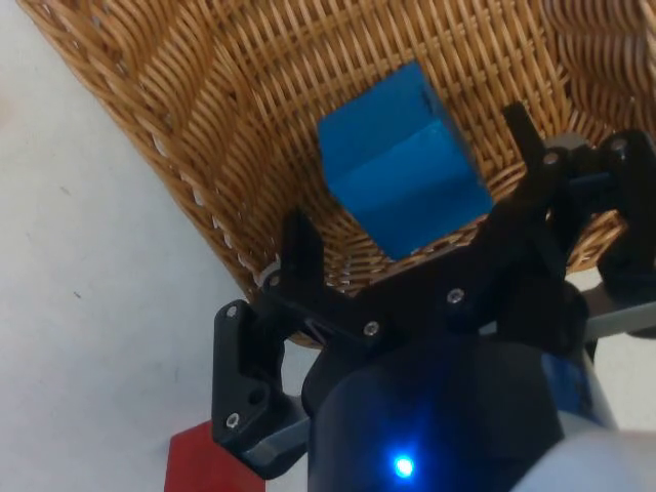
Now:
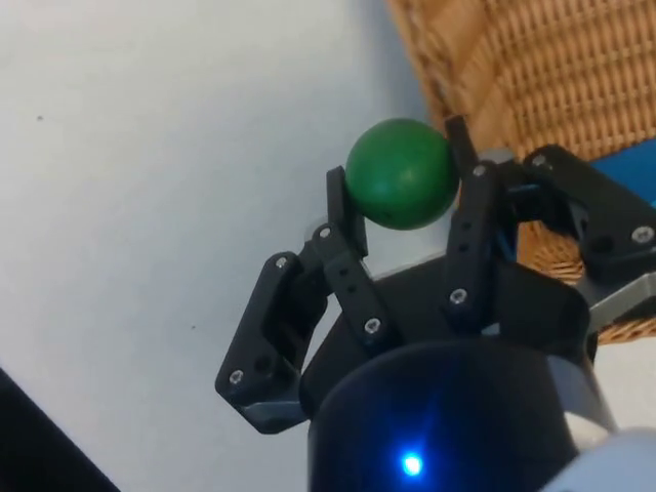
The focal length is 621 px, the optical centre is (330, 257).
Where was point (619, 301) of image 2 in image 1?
moved
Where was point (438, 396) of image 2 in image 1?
on the gripper
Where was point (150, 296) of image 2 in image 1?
out of view
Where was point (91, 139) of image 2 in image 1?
out of view
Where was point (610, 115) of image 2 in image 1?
[351, 39]
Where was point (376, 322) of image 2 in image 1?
moved
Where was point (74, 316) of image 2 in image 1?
out of view
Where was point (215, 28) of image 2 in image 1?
out of view
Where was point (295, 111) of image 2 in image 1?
out of view
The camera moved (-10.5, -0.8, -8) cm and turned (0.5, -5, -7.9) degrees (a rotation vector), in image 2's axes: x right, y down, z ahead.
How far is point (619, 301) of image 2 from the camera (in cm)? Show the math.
Match in image 1: it moved, so can't triangulate
Depth by eye ≈ 14.3 cm
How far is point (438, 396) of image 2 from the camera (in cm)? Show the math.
Match in image 1: it moves with the camera, so can't triangulate
Depth by eye ≈ 11.2 cm
